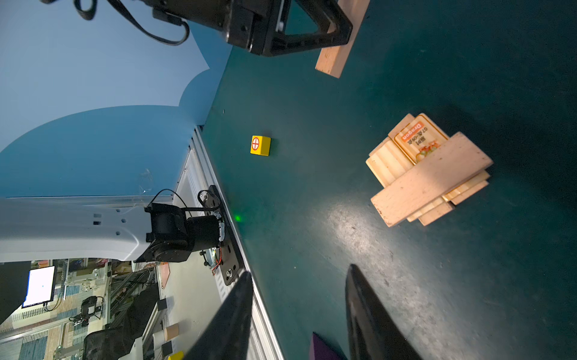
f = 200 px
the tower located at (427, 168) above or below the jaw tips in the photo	above
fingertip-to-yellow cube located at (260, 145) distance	25 cm
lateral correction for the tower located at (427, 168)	10 cm to the right
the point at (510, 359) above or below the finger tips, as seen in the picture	below
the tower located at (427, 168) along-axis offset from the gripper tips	6 cm
